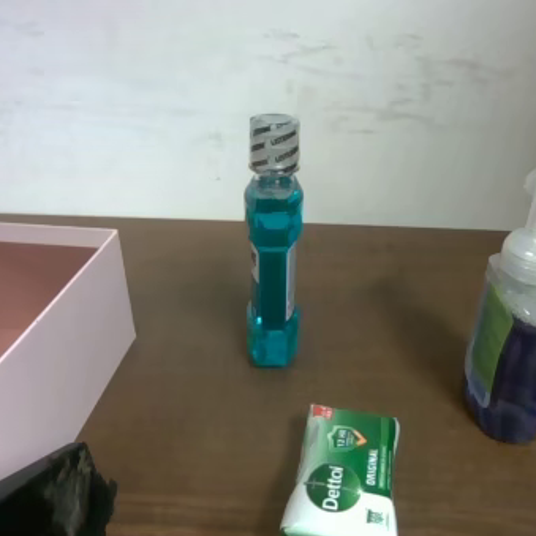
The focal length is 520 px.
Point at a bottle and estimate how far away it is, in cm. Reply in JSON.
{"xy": [522, 337], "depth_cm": 29.8}
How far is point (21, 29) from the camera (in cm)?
50.7
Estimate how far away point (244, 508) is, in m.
0.280
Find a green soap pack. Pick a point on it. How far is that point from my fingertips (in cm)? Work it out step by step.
Where the fingertips would meet: pixel (342, 471), depth ~ 9.5 cm
Green soap pack: pixel (339, 522), depth ~ 24.3 cm
Ahead = object depth - fingertip depth = 24.3 - 9.5 = 14.8 cm
Right of the fingertips ~ -0.2 cm
Down from the fingertips ~ 7.9 cm
Distance = sqrt(ahead**2 + right**2 + down**2) = sqrt(14.8**2 + (-0.2)**2 + 7.9**2) = 16.8 cm
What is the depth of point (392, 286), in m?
0.506
